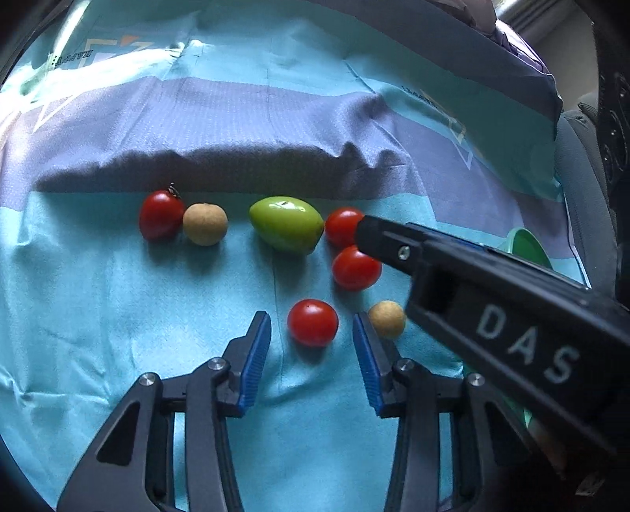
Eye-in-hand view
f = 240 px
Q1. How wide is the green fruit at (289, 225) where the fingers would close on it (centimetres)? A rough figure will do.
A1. 4

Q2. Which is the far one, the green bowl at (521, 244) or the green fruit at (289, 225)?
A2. green bowl

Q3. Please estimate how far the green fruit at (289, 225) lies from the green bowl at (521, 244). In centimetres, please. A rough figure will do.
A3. 23

